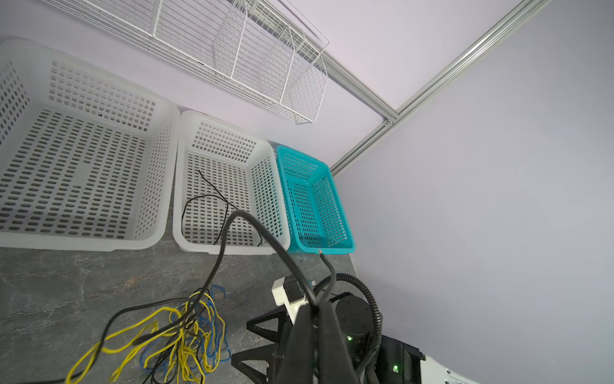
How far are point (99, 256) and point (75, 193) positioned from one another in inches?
4.71

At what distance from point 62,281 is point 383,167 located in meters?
0.910

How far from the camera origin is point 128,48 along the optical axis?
0.469m

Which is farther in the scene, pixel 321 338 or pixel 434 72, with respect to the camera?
pixel 434 72

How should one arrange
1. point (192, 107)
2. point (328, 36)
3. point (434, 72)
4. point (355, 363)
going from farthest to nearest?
point (434, 72) → point (192, 107) → point (328, 36) → point (355, 363)

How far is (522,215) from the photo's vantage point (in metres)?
0.597

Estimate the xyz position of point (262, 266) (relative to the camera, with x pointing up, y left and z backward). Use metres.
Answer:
(-0.187, 0.117, -0.604)

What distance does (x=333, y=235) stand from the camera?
0.805 meters

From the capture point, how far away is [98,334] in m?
0.358

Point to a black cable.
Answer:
[217, 260]

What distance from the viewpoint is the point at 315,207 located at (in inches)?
34.55

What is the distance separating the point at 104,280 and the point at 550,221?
3.246 ft

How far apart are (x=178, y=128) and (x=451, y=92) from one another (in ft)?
2.791

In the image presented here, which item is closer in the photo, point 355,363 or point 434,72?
point 355,363

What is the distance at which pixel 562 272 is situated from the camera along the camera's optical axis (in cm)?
53.6

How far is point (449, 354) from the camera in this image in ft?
2.206

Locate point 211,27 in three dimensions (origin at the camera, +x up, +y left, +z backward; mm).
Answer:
(321, 199, -469)

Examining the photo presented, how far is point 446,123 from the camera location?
2.490 feet
